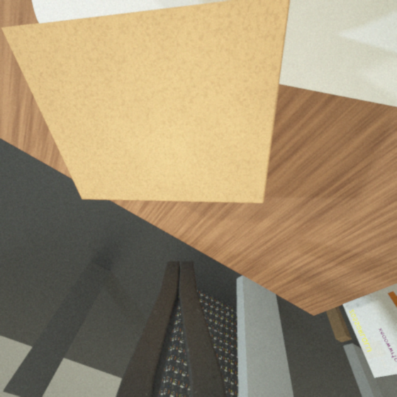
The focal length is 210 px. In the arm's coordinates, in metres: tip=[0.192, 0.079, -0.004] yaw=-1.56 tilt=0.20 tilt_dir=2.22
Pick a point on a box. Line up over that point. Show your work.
Box: at (161, 98)
Spot straight below the gripper: (195, 206)
Offset right in the picture: about -0.009 m
Offset up in the picture: about 0.106 m
Picture right, in the arm's axes = (cos(yaw), sin(yaw)) = (cos(-1.56), sin(-1.56)) = (0.011, -1.000)
Picture up, in the arm's axes = (-sin(yaw), cos(yaw)) = (1.000, 0.011)
Move = offset right * picture right + offset up * picture up = -0.009 * (0.011, -1.000) + 0.106 * (1.000, 0.011) = (0.106, 0.010) m
New position = tip + move = (0.192, 0.079) + (0.106, 0.010) = (0.298, 0.089) m
Distance to move = sqrt(0.106^2 + 0.010^2) = 0.106 m
Lined up before moving (within 0.02 m)? 0.106 >= 0.02, so no
